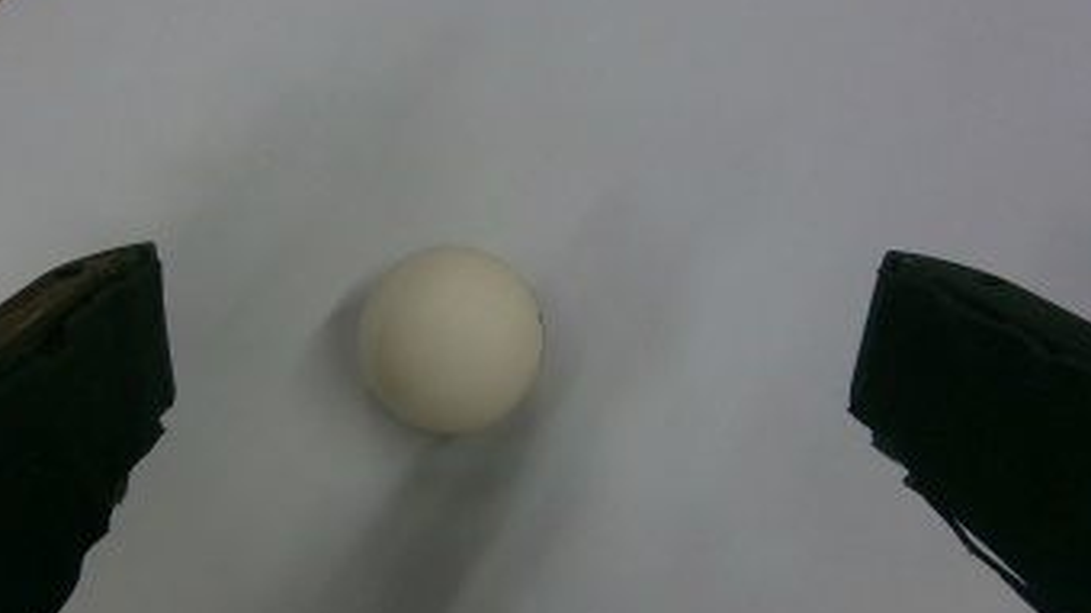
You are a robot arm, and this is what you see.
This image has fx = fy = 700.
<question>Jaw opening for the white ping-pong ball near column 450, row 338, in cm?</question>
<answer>Around 3.9 centimeters, I'd say.</answer>
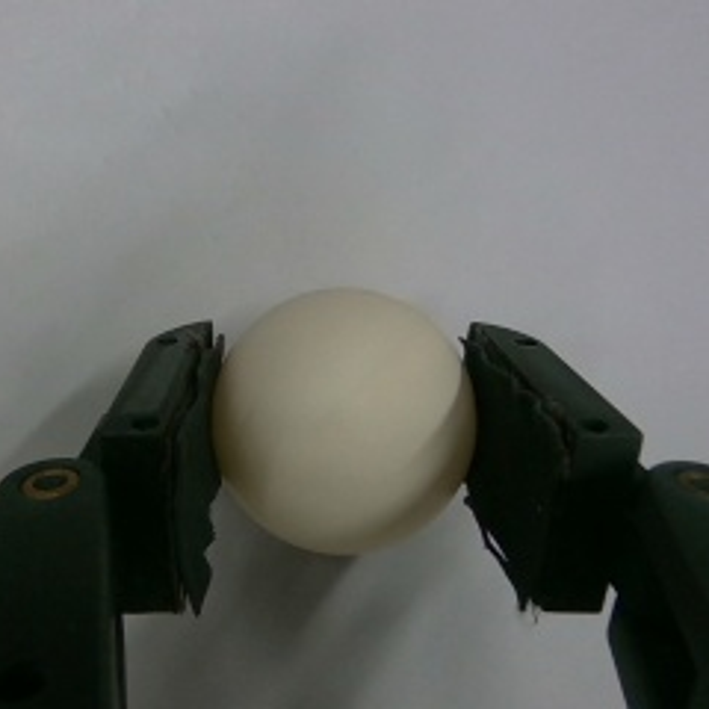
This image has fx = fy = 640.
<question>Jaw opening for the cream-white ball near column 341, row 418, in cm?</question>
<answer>Around 3.3 centimeters, I'd say.</answer>
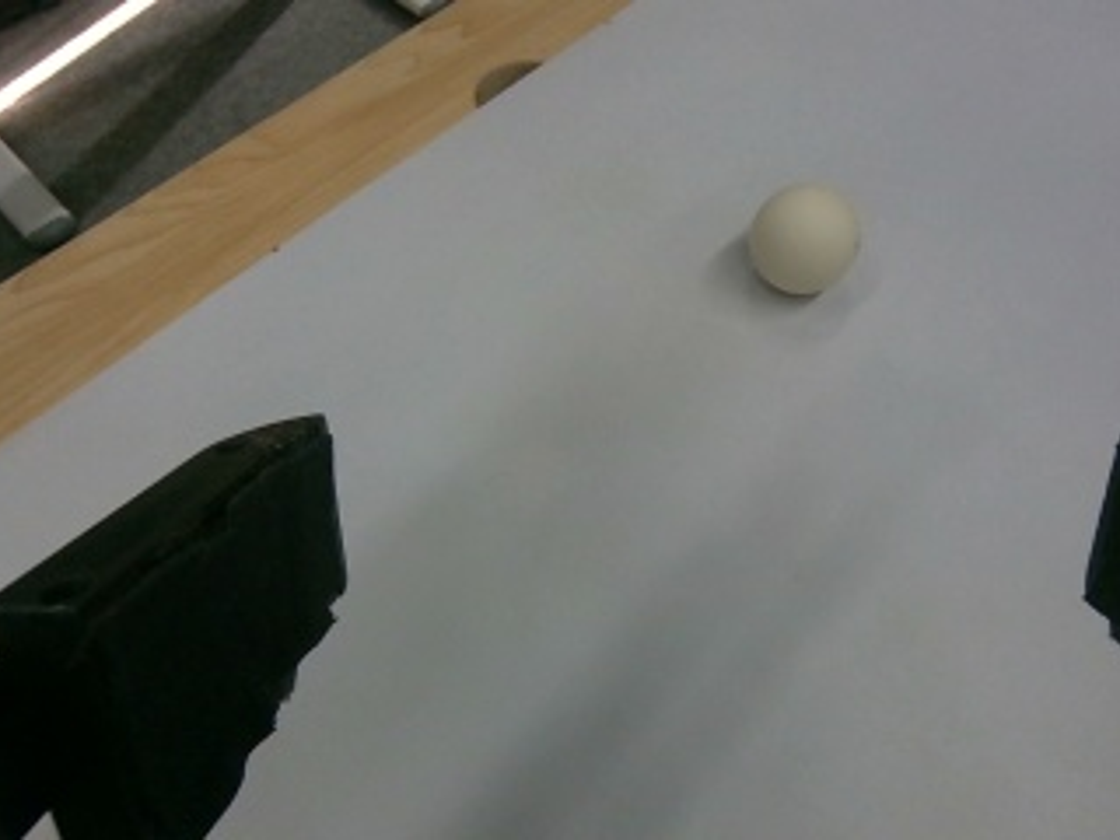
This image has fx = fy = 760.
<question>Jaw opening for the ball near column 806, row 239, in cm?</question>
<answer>Around 4.0 centimeters, I'd say.</answer>
